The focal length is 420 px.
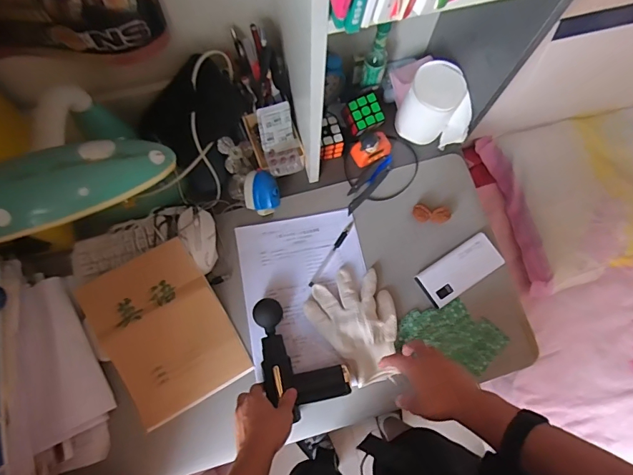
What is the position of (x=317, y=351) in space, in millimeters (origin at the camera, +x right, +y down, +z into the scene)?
(1, 183, 668)

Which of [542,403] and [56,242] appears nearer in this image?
[56,242]

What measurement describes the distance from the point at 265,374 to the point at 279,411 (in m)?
0.08

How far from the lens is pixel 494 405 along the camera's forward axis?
1.573ft

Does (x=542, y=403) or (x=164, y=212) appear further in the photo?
(x=542, y=403)

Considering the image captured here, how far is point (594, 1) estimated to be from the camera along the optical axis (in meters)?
1.16

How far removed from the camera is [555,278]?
33.23 inches

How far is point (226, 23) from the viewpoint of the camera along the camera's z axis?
62.3 cm

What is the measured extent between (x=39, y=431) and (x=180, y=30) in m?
0.59

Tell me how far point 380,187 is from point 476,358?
324mm

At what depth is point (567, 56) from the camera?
0.91 metres

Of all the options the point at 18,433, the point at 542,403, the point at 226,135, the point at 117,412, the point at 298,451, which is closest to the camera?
the point at 18,433

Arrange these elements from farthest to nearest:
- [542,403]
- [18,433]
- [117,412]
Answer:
[542,403] > [117,412] > [18,433]

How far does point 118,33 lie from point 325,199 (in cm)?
38.5

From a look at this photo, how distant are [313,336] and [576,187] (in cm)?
62.1

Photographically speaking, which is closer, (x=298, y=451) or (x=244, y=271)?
(x=244, y=271)

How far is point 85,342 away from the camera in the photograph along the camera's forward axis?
2.068 ft

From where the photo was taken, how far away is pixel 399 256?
71.0cm

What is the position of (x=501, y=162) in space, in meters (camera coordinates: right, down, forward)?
(0.397, -0.161, 0.892)

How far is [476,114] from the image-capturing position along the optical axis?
65.3 centimetres

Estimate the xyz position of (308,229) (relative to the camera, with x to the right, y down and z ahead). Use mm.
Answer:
(-14, -13, 716)

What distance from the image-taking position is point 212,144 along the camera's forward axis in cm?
69.2

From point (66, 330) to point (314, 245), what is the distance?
401 millimetres
